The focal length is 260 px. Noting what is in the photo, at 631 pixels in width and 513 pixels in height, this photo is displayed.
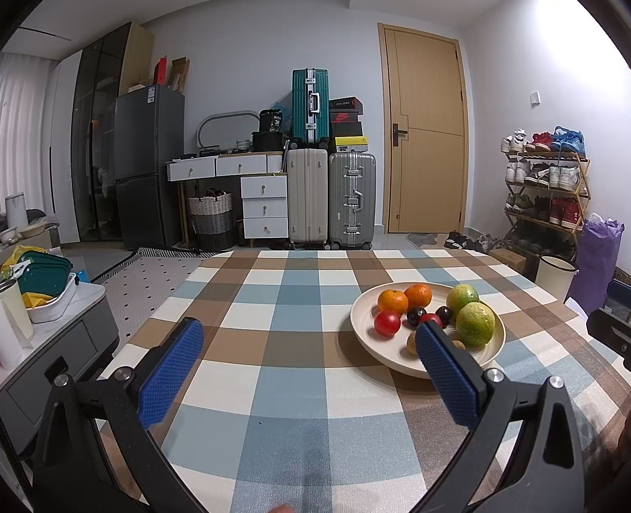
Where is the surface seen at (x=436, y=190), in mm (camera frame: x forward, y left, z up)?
(2847, -1507, 804)

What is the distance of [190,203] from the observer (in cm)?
203.9

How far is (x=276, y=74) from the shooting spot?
2241mm

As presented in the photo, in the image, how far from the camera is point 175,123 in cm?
204.9

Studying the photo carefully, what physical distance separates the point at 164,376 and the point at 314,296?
35.9 centimetres

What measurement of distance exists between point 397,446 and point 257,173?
6.985 feet

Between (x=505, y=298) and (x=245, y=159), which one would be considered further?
(x=245, y=159)

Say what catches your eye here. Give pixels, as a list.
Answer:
- cream plate [361,336]

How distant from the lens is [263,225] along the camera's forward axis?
2175mm

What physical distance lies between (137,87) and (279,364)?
2.77 m

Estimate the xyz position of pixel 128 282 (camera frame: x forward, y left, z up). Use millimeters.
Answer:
(1485, 1351, -204)

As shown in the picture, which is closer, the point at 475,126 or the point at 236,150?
the point at 236,150

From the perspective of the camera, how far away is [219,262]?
0.56 metres

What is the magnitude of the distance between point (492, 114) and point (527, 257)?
193.9 cm

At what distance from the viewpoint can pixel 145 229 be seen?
2.02 meters

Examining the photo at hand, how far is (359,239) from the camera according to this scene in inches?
89.01

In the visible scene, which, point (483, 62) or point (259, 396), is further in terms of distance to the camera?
point (483, 62)

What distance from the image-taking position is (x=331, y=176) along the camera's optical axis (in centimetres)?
211.4
